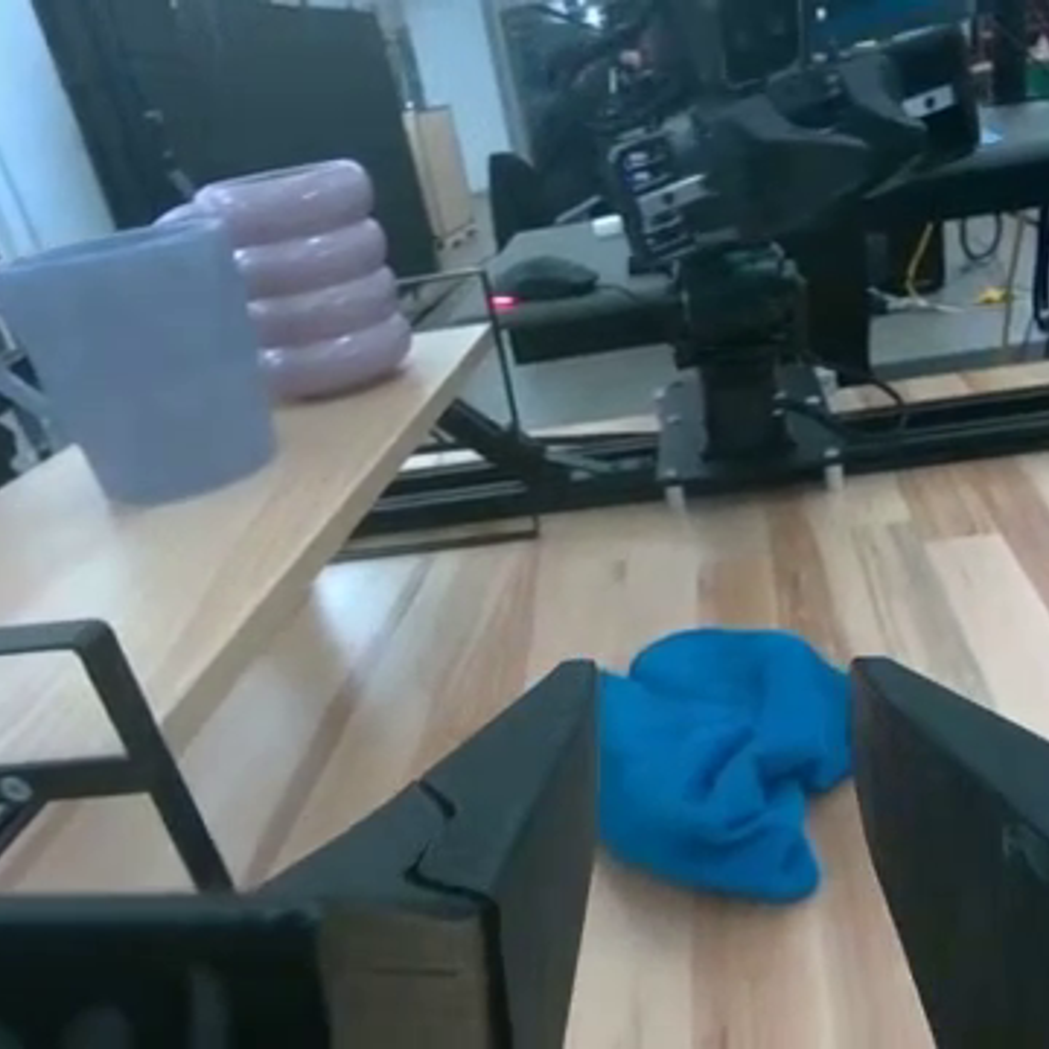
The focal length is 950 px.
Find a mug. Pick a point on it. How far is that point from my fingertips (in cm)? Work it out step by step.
Where the fingertips would meet: pixel (724, 689), depth ~ 10.9 cm
Mug: pixel (120, 307), depth ~ 34.1 cm
Forward = object depth - fingertip depth = 34.1 - 10.9 = 23.2 cm
Right of the fingertips ~ -19.6 cm
Down from the fingertips ~ -9.9 cm
Distance = sqrt(forward**2 + right**2 + down**2) = sqrt(23.2**2 + (-19.6)**2 + (-9.9)**2) = 31.9 cm
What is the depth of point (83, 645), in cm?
21.0
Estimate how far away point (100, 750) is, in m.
0.227
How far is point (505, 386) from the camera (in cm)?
59.0
